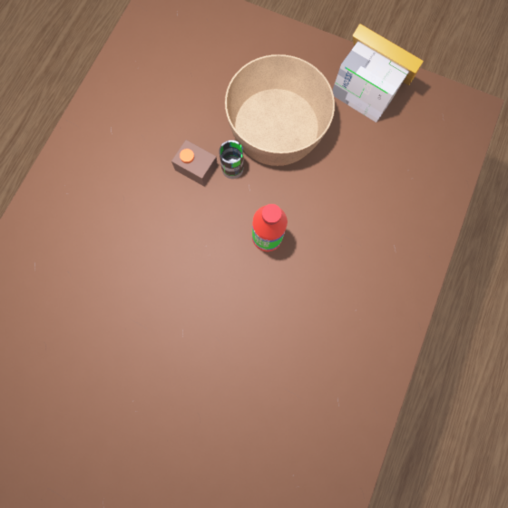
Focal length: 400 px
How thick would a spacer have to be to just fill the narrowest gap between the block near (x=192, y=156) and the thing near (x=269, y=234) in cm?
12.9
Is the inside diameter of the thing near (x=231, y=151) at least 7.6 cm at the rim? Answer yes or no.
no
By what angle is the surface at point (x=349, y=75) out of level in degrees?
89
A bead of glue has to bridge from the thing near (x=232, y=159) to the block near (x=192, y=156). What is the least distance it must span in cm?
0.8
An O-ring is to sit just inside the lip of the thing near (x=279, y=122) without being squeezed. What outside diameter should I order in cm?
19.4
